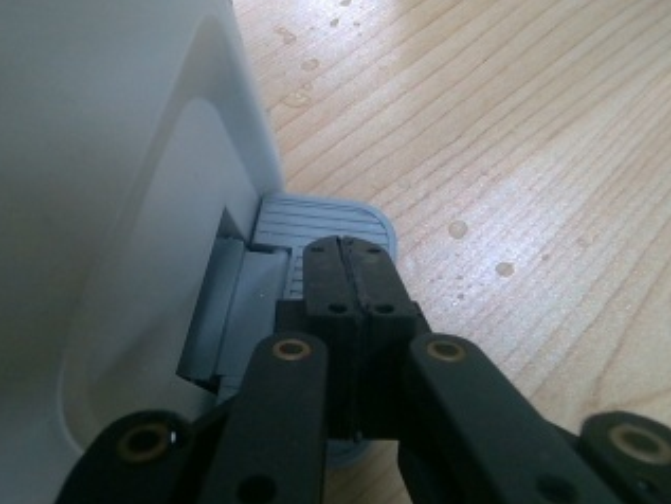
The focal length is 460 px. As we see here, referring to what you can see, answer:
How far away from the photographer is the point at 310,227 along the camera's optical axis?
4.47 inches

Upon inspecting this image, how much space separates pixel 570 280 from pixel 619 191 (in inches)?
1.27

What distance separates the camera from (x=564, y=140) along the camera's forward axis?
145 mm

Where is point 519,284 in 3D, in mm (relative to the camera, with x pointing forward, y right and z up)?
(125, 48, -9)

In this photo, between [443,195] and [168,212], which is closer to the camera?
[168,212]

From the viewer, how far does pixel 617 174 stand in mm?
138

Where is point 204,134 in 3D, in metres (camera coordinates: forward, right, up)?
(0.092, -0.027, 0.024)

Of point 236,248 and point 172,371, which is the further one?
point 236,248

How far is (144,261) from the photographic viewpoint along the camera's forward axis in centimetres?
7.8

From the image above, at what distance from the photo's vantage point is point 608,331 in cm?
11.7

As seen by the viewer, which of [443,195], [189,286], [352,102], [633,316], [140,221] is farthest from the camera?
[352,102]

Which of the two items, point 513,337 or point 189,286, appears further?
point 513,337

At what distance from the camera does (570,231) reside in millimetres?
131

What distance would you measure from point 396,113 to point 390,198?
1.36 inches

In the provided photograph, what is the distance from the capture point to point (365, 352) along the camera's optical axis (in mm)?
77

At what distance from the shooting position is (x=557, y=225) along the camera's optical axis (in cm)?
13.2

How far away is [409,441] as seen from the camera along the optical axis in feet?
0.244

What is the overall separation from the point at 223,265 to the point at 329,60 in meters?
0.102

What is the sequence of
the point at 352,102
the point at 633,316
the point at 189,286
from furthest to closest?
the point at 352,102, the point at 633,316, the point at 189,286

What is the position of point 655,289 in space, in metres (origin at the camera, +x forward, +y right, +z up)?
(0.121, 0.079, -0.009)

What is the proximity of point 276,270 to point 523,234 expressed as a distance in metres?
0.071

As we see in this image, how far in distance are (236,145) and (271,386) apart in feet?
0.223

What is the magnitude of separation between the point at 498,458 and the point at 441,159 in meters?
0.110
